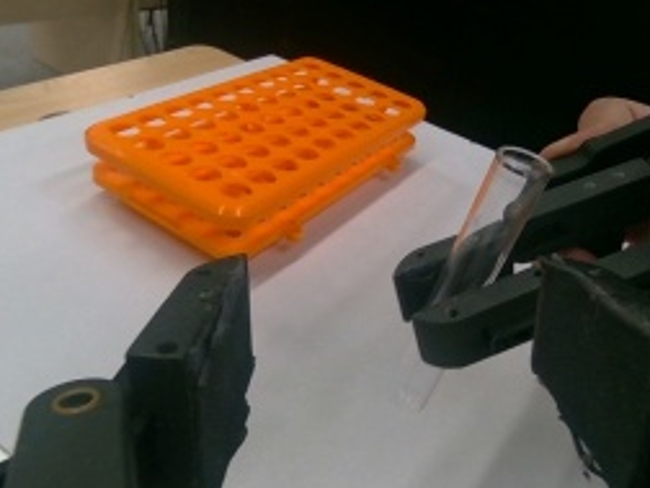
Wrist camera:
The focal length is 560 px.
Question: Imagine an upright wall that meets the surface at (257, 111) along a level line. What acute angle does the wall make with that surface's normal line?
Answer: 2°

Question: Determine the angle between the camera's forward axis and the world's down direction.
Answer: 54°

